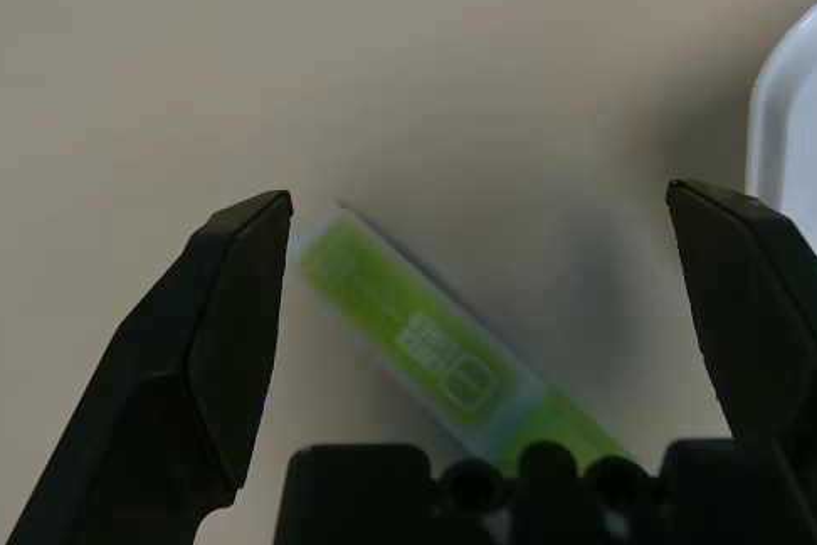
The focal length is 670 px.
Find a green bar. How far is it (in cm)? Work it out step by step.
Position in the image: (436, 340)
Endpoints: (419, 399), (483, 325)
Apparent span = √((483 - 419)² + (399 - 325)²) = 98 px
Physical span ≈ 2.5 cm
Depth = focal length × physical span / apparent span = 670 × 2.5 / 98 = 17.1 cm
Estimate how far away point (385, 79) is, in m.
0.207
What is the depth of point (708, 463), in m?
0.064
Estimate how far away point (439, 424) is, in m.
0.172
